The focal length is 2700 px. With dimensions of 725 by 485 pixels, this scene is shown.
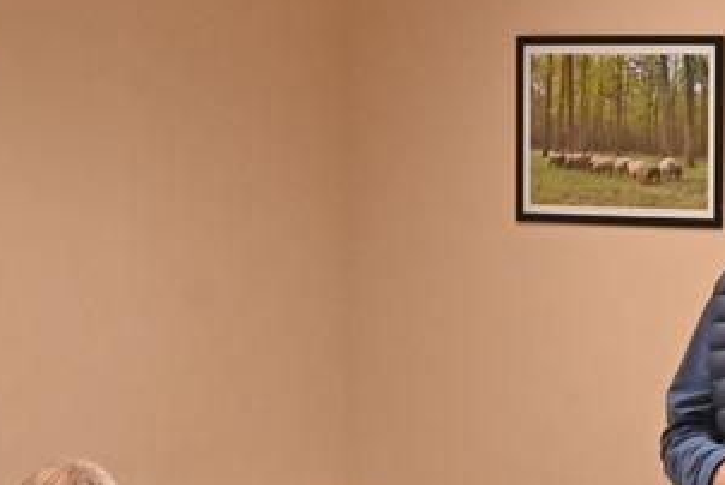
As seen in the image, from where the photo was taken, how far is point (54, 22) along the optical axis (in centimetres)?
795

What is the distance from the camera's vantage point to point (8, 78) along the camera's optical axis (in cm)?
785

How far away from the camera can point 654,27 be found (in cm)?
794

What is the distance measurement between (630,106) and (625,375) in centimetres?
80

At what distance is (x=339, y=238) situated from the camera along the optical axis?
8715 mm

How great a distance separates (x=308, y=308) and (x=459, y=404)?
596 mm

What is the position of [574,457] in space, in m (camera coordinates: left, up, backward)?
(-0.64, -0.65, -8.14)

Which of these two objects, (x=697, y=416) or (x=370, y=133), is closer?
(x=697, y=416)

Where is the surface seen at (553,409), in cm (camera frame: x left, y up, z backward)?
(-58, -51, -819)

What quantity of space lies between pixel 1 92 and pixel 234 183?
909mm

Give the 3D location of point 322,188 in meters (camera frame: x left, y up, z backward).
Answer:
(0.13, 0.17, -8.67)

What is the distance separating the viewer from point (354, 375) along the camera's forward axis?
8.72 m

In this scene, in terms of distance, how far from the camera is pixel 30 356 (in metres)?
7.92

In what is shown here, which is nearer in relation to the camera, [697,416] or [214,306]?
[697,416]

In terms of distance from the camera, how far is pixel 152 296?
8219 mm

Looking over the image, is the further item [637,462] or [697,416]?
[637,462]

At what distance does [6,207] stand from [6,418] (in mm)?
610

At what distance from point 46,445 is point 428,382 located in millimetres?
1271

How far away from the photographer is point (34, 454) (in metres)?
7.94

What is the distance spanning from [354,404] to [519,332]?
28.6 inches

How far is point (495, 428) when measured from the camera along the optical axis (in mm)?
8347
